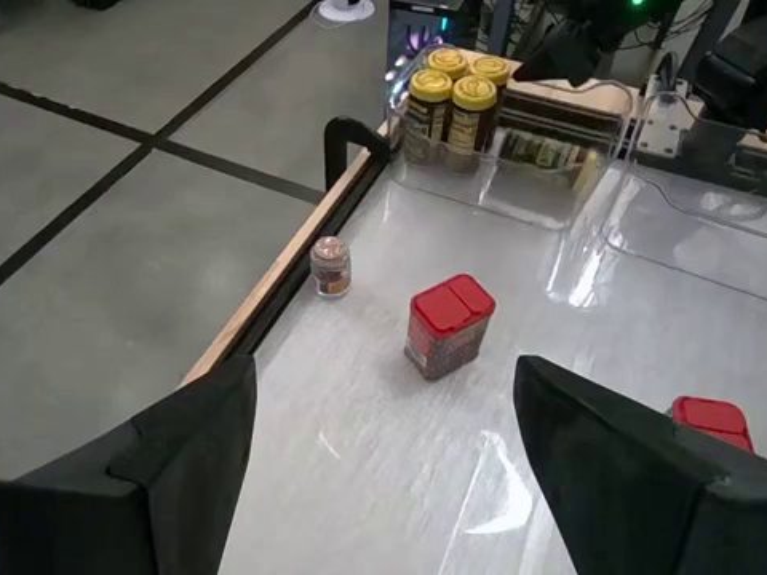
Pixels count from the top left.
Check whether the yellow-lidded jar near [430, 85] measures more than 7 cm from side to side.
no

Quick question, how long is the yellow-lidded jar near [430, 85] (cm)?
11.0

checking depth order, the yellow-lidded jar near [430, 85] or the small jar near [331, 256] nearer the camera?
small jar

Find the distance between the yellow-lidded jar near [430, 85] and the small jar near [331, 256]. In cm, please.
24.6

